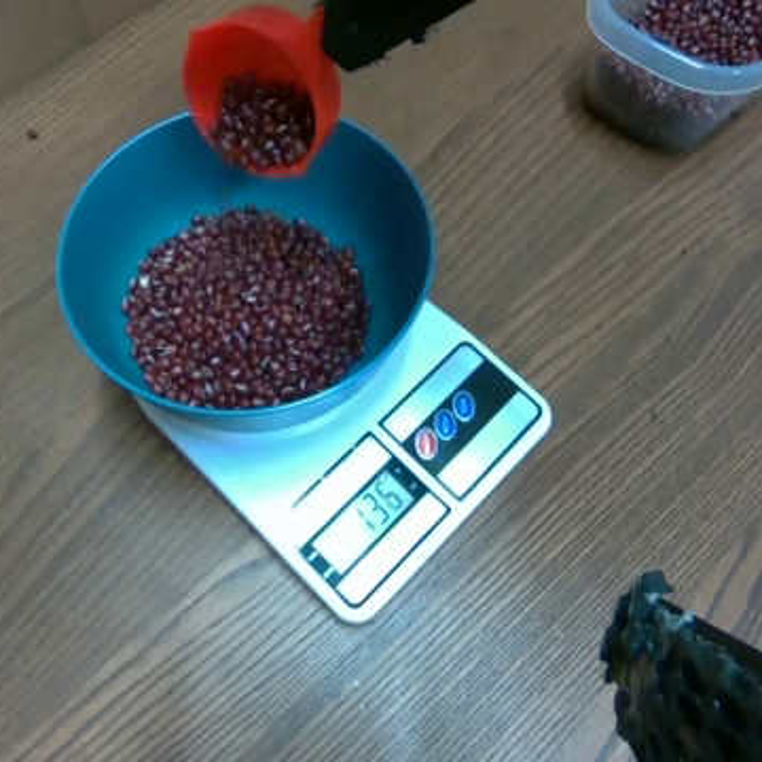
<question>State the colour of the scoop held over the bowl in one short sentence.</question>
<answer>The scoop is red.</answer>
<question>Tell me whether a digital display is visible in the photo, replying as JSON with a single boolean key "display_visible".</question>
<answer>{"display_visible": true}</answer>
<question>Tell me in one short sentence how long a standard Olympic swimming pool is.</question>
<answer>A standard Olympic swimming pool is 50 metres long.</answer>
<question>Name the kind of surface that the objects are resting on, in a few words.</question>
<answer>A brown wood-grain surface</answer>
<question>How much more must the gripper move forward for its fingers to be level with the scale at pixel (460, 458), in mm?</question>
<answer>220</answer>
